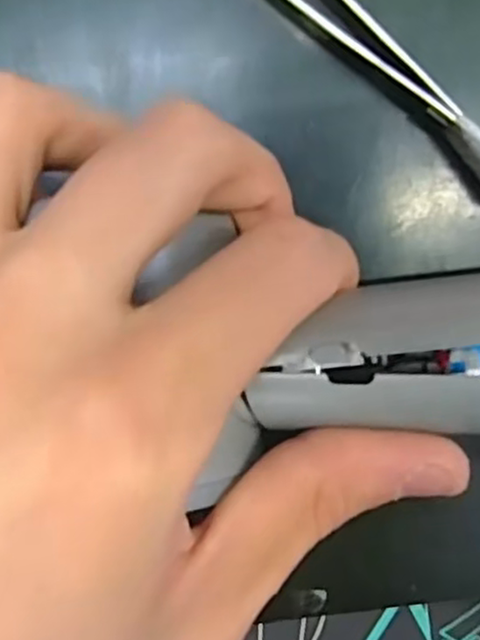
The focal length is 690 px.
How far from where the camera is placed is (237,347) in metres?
0.105

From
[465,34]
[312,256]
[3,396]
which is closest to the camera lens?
[3,396]

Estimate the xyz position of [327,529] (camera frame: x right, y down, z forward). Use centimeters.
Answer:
(1.5, 3.7, 12.4)

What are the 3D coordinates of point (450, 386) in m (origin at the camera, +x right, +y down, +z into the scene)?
(0.039, 0.012, 0.126)

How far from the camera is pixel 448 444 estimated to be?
12.9 cm

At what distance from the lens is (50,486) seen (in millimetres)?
91

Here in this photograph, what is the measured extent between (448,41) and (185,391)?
0.126 m

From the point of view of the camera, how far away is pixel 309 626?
299mm

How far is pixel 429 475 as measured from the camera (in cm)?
12.5

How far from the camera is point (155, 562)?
10.0 centimetres

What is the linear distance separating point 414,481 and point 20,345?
2.87 inches

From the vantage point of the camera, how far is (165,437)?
3.73 inches

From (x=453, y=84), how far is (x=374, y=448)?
0.329 feet

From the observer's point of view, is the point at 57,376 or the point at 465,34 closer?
the point at 57,376

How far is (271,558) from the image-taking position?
0.397ft

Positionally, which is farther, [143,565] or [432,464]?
[432,464]

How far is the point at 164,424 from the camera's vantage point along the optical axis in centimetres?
9.4

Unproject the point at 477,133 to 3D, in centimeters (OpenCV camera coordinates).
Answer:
(5.6, -4.4, 15.7)

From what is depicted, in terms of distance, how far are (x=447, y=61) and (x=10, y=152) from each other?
0.114 metres

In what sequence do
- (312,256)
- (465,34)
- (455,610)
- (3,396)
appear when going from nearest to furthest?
1. (3,396)
2. (312,256)
3. (465,34)
4. (455,610)

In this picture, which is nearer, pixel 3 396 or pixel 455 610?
pixel 3 396

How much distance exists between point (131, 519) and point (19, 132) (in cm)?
6.5
